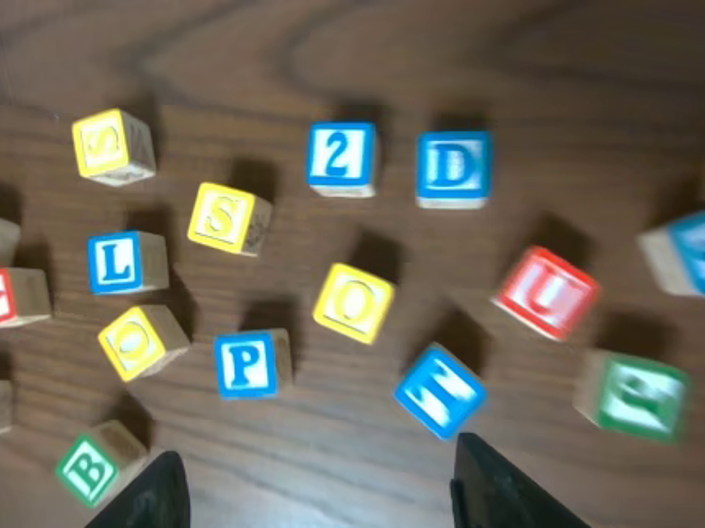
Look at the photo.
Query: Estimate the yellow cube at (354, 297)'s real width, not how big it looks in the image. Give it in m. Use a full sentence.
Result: Side to side, the width of the yellow cube at (354, 297) is about 0.030 m.
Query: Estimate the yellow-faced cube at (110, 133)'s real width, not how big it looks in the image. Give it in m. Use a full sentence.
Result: Side to side, the width of the yellow-faced cube at (110, 133) is about 0.041 m.
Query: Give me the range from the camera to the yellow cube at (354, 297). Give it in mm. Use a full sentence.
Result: The camera is separated from the yellow cube at (354, 297) by 245 mm.
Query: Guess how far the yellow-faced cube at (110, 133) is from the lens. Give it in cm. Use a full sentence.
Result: The camera is separated from the yellow-faced cube at (110, 133) by 27.6 cm.
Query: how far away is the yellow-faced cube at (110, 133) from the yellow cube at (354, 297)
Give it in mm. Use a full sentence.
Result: The yellow cube at (354, 297) and the yellow-faced cube at (110, 133) sit about 154 mm from each other.
